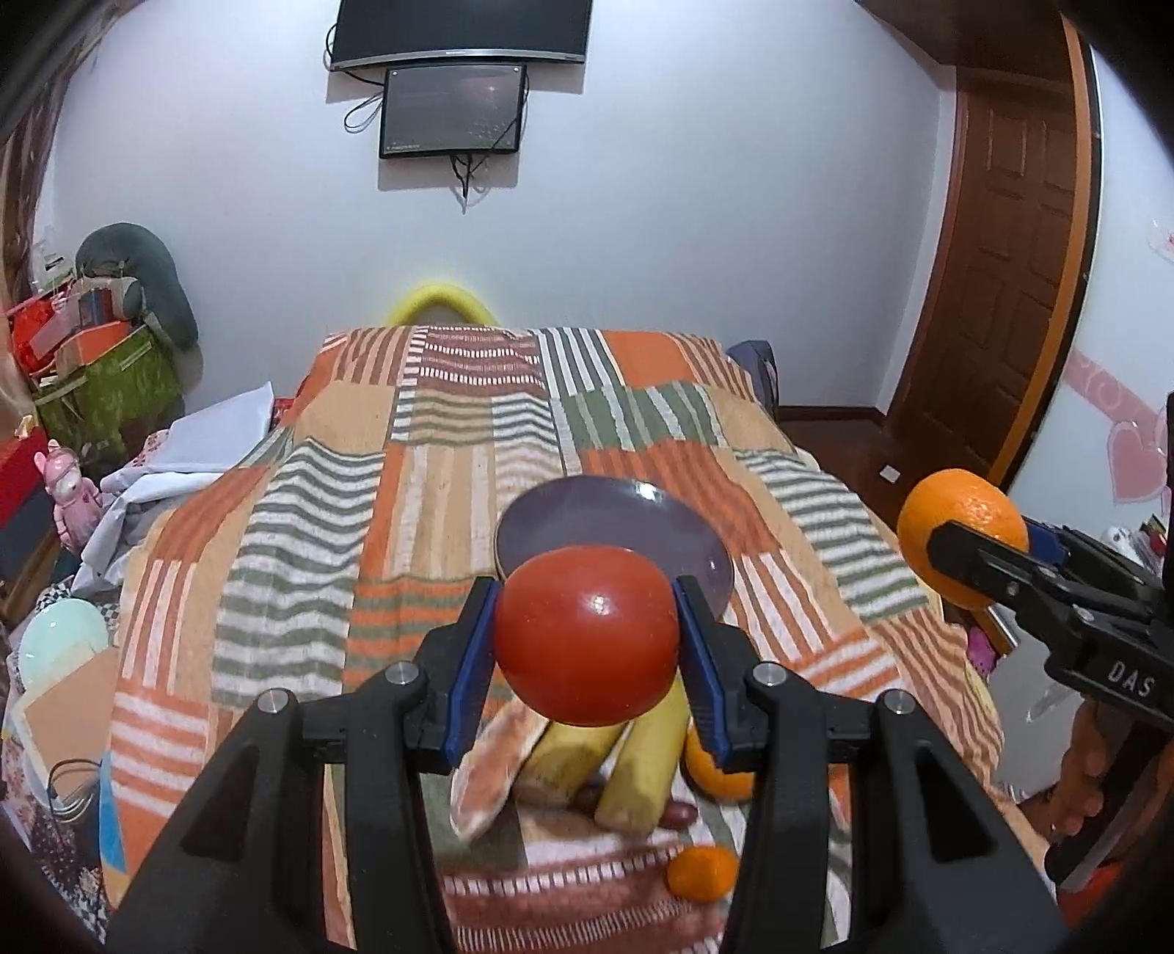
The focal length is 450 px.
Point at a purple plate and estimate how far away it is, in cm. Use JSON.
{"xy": [661, 529], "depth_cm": 39.9}
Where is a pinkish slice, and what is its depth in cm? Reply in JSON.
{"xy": [492, 771], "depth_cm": 19.2}
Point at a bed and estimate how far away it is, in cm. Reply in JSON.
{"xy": [309, 514], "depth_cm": 33.7}
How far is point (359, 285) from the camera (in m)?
1.17
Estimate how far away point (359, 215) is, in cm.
104.4
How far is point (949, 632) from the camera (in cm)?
32.5
